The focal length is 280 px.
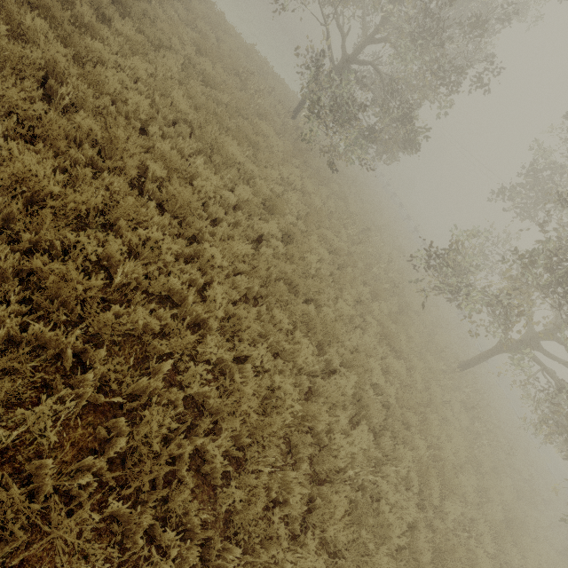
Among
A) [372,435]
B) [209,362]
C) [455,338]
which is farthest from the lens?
[455,338]

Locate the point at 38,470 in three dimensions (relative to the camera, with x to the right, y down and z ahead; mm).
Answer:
(-2086, 1588, 2414)

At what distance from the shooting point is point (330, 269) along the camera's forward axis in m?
9.12

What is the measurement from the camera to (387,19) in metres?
13.2

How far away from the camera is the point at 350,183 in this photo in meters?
18.2

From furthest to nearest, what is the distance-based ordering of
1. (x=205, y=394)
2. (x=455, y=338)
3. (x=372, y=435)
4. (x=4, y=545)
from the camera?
(x=455, y=338) > (x=372, y=435) > (x=205, y=394) > (x=4, y=545)

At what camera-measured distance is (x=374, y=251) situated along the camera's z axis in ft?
46.2

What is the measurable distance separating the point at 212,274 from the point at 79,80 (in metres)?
3.98

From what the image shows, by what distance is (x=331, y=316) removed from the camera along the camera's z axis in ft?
23.5

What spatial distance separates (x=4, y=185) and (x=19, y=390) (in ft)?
7.22

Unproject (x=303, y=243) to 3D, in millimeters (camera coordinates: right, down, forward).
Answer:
(520, -1101, 7746)

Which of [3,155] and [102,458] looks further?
[3,155]

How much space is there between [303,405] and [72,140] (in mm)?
5500

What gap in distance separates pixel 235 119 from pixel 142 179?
6190 millimetres

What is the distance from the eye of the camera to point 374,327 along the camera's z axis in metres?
8.72

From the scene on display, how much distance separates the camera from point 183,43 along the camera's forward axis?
10062 millimetres

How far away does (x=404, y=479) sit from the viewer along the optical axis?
620 cm

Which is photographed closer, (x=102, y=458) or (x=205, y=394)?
(x=102, y=458)

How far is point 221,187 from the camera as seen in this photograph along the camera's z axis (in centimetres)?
674

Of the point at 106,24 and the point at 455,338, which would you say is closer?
the point at 106,24

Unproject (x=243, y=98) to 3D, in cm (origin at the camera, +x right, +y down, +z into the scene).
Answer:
(-157, -721, 1107)

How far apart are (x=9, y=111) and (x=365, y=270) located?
9.92 metres

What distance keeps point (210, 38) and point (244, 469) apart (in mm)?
16655
